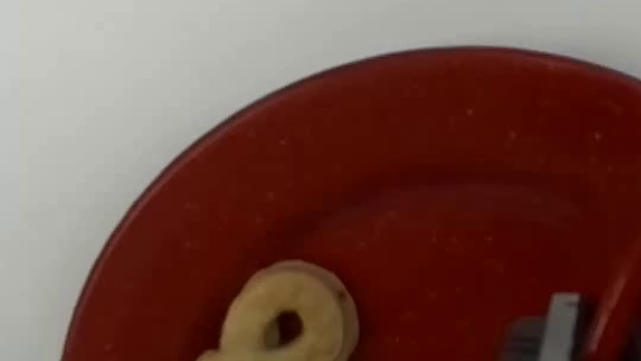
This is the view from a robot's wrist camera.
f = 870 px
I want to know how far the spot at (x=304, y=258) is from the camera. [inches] 10.7 inches.
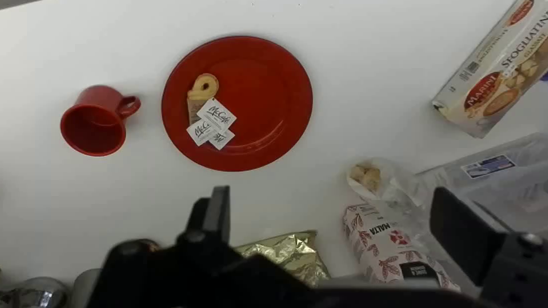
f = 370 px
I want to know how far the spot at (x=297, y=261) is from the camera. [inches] 29.7 inches.
